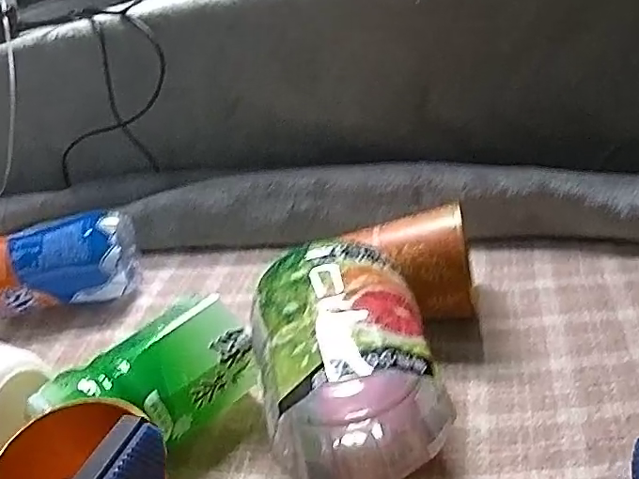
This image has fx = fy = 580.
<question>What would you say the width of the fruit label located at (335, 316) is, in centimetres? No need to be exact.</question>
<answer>Looks like 8 centimetres.</answer>
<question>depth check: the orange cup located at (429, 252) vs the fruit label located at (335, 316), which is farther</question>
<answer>The farther one is the orange cup.</answer>
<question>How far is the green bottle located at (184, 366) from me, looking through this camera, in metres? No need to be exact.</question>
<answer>0.27 metres, roughly.</answer>
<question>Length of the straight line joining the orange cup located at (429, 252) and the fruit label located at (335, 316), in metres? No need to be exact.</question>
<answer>Looks like 0.09 metres.</answer>
